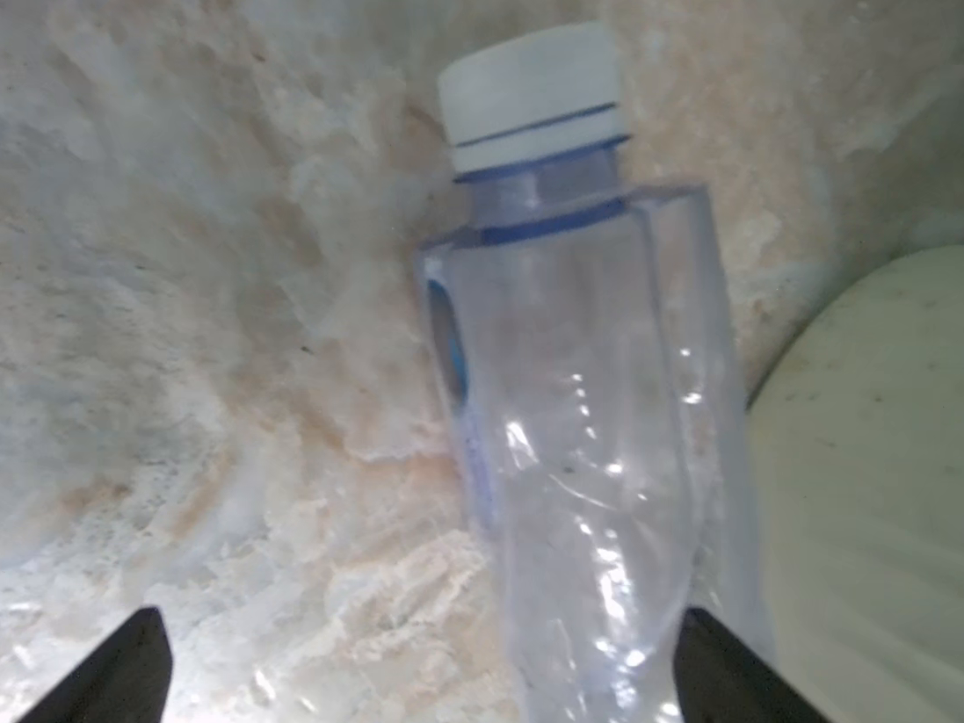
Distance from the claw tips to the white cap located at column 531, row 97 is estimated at 9.0 centimeters.
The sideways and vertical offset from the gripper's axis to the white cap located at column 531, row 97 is 2.2 centimeters right and 6.9 centimeters up.
